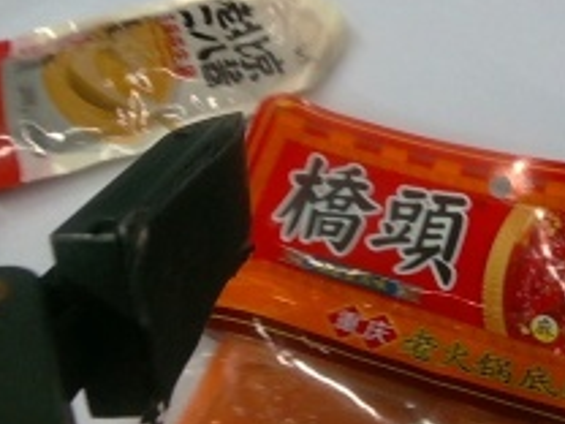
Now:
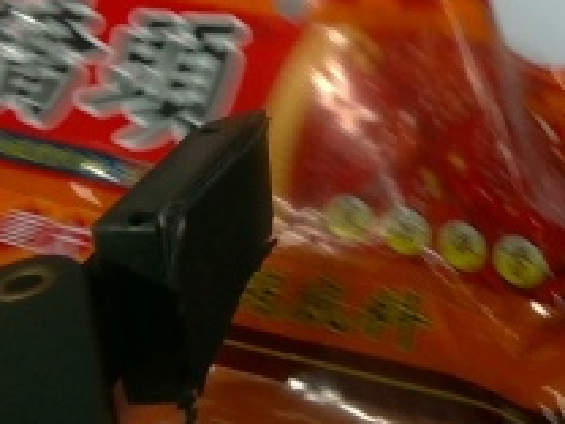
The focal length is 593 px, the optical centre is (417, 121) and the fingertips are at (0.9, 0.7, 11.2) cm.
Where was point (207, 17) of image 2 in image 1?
[448, 194]
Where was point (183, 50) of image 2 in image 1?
[431, 213]
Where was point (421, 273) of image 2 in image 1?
out of view
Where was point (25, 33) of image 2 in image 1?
[330, 196]
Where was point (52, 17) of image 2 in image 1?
[347, 186]
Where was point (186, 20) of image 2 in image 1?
[433, 195]
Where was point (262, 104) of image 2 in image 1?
[484, 252]
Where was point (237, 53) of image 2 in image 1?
[466, 218]
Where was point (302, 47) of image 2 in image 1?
[511, 218]
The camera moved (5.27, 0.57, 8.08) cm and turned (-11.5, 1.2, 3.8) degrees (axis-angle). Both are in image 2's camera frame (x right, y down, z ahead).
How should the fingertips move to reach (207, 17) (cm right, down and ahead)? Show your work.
Match in image 1: (448, 194)
Lens distortion: small
Without the rotation = (448, 194) rotated by (11.5, -1.2, -3.8) degrees = (436, 73)
Shift in x = 436 - 207 = 229 px
Pixels from centre = 436 - 417 = 19 px
Depth = (focal length * move right - pixels from centre * move ahead) / shift = (593 * 5.27 - 19 * 8.08) / 229 = (3125.11 - 153.52) / 229 = 2971.59 / 229 = 13.0 cm
Right of the camera = (x - centre x) * depth / focal length = (207 - 417) * 13.0 / 593 = -4.6 cm
Down from the camera = (y - centre y) * depth / focal length = (17 - 121) * 13.0 / 593 = -2.3 cm
Offset = (right, down, depth) - fingertips = (-4.6, -2.3, 13.0) - (0.9, 0.7, 11.2) = (-5.5, -3.0, 1.8) cm
Between the fingers? no
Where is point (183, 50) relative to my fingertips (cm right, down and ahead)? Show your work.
Match in image 1: (431, 213)
Lens distortion: small
Without the rotation = (431, 213) rotated by (11.5, -1.2, -3.8) degrees = (421, 93)
Shift in x = 421 - 183 = 238 px
Pixels from centre = 421 - 417 = 4 px
Depth = (focal length * move right - pixels from centre * move ahead) / shift = (593 * 5.27 - 4 * 8.08) / 238 = (3125.11 - 32.32) / 238 = 3092.79 / 238 = 13.0 cm
Right of the camera = (x - centre x) * depth / focal length = (183 - 417) * 13.0 / 593 = -5.1 cm
Down from the camera = (y - centre y) * depth / focal length = (50 - 121) * 13.0 / 593 = -1.6 cm
Offset = (right, down, depth) - fingertips = (-5.1, -1.6, 13.0) - (0.9, 0.7, 11.2) = (-6.0, -2.3, 1.8) cm
Between the fingers? no
